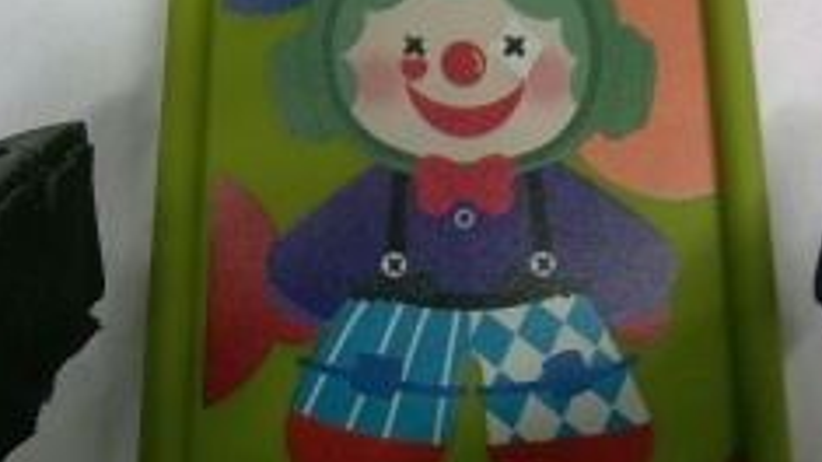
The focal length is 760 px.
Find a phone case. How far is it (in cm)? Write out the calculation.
Position in the image: (463, 323)
Edge pixels: (162, 129), (757, 129)
Size in pixels = 757 − 162 = 595 px
True size ≈ 7.5 cm
Distance = focal length × true size / size in pixels = 760 × 7.5 / 595 = 9.6 cm
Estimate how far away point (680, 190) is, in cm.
9.4
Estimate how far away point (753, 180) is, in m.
0.093
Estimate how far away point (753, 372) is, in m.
0.089
